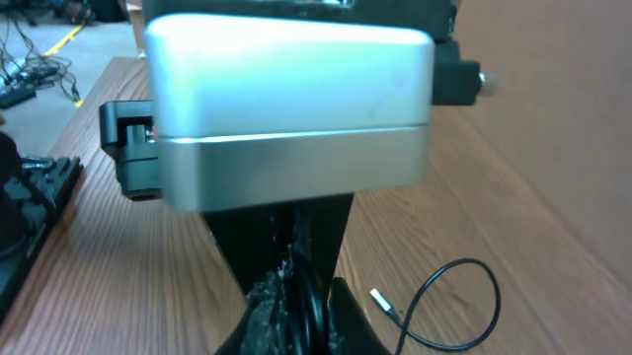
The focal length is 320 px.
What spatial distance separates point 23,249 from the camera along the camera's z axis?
34.1 centimetres

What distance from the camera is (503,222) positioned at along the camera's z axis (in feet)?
1.632

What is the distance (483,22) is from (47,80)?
264.1cm

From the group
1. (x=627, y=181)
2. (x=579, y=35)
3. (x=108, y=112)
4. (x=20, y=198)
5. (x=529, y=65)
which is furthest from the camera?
(x=529, y=65)

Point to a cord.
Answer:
[308,295]

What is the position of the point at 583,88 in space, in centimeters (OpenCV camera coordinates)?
(42.1, -13.7, 49.5)

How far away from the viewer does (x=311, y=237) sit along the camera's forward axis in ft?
0.352

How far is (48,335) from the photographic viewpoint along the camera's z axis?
305 millimetres

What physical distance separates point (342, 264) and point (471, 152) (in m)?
0.394

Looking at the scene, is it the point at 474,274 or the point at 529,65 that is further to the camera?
the point at 529,65

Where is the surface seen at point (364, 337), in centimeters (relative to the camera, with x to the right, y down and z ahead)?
(1.0, 3.0, 6.0)

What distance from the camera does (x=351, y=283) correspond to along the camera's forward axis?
385mm

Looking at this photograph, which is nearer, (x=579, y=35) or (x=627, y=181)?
(x=627, y=181)

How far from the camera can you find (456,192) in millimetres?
536

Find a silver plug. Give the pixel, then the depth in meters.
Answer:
[380,298], 0.373 meters

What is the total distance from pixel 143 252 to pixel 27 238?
0.117 metres

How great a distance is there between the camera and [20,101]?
194.4 cm

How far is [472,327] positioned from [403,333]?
0.281 ft

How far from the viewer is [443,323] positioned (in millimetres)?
362
